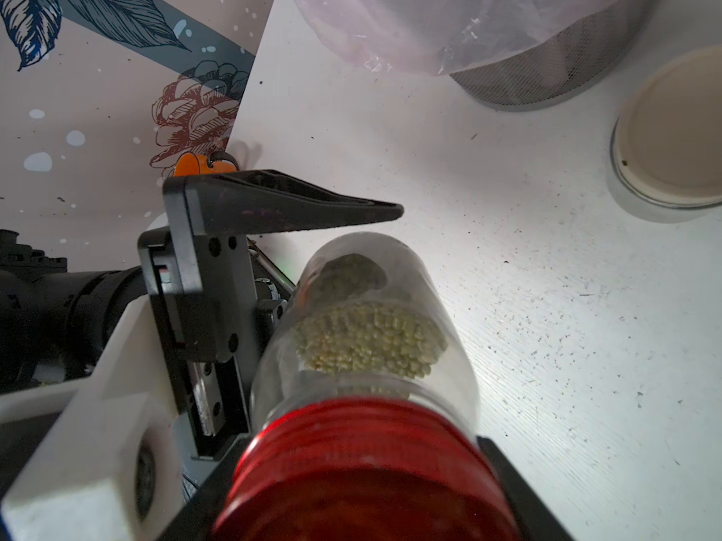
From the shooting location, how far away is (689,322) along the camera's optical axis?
0.899 ft

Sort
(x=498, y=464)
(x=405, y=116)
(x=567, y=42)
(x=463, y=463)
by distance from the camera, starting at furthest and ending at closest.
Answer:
(x=405, y=116) > (x=567, y=42) > (x=498, y=464) > (x=463, y=463)

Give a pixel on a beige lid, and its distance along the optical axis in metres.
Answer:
(710, 128), 0.185 metres

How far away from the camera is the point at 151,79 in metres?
0.553

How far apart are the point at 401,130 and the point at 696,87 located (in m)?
0.280

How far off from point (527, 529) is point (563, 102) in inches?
14.28

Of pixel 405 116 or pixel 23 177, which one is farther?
pixel 23 177

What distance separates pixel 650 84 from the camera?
19.8 centimetres

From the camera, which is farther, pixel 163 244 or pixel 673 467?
pixel 673 467

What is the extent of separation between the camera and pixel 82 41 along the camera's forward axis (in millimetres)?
474

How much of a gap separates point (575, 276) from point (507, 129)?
15.6cm

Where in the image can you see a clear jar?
[368, 287]

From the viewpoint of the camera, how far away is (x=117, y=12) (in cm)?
48.4

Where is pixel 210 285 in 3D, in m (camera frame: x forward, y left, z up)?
(0.137, 0.061, -0.006)

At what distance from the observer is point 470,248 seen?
0.374m

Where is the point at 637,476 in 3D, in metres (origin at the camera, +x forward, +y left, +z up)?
(0.295, -0.239, -0.166)

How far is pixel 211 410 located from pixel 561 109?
373 mm

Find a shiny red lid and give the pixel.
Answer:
(363, 485)

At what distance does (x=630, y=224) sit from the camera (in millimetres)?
295

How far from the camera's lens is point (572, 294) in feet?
1.050
